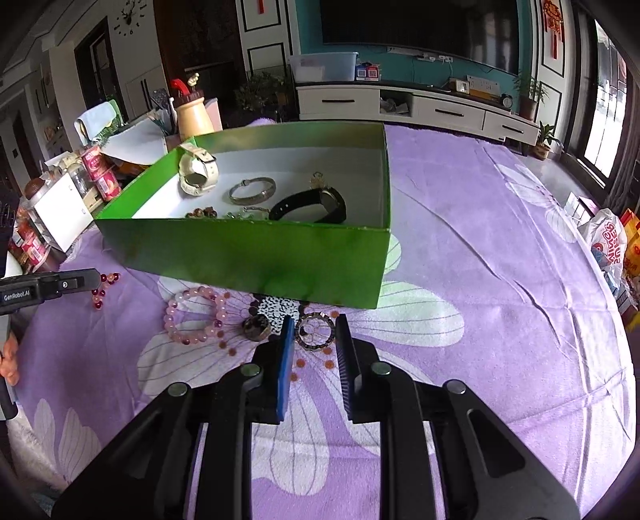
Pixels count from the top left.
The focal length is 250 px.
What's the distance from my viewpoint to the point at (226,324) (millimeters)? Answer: Roughly 174mm from the viewpoint.
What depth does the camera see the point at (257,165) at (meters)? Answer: Depth: 0.324m.
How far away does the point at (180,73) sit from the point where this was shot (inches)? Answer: 68.7in or so.
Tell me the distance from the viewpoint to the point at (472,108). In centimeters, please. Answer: Approximately 129.1cm.
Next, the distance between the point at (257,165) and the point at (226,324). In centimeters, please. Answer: Around 23.8cm.
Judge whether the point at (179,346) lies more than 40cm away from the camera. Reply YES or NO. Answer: NO
